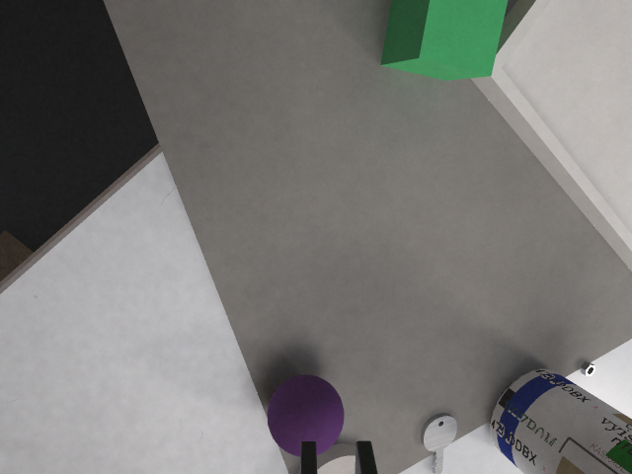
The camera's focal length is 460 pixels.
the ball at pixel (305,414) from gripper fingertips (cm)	10.1
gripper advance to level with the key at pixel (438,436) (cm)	15.9
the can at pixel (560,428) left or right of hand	right
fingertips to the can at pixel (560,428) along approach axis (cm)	13.3
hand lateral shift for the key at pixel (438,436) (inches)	right: 3.3
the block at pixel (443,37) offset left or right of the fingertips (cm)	right: 5.6
